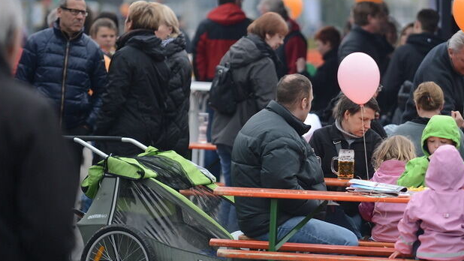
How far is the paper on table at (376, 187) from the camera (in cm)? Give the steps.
Endpoints: (348, 185), (406, 191)
Real span: about 36.4 cm
Apparent span = sqrt((406 - 348)^2 + (191 - 185)^2) = 58 px
Focal length: about 2500 px
Distance = focal length * real span / apparent span = 2500 * 36.4 / 58 = 1569.0 cm
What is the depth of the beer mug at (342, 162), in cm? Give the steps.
Endpoints: (342, 148), (342, 179)
Real span: about 21.6 cm
Apparent span = 179 - 148 = 31 px
Distance = focal length * real span / apparent span = 2500 * 21.6 / 31 = 1741.9 cm
